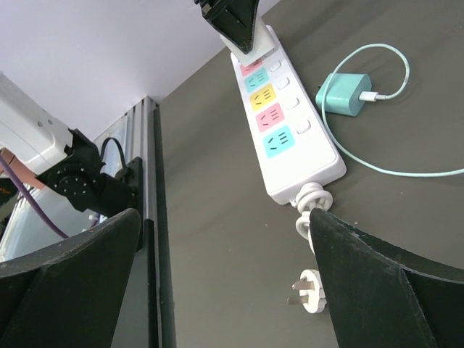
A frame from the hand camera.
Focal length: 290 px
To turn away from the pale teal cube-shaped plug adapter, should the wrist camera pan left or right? left
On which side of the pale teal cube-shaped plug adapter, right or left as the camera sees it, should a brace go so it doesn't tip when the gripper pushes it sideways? right
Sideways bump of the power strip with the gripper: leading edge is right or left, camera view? right
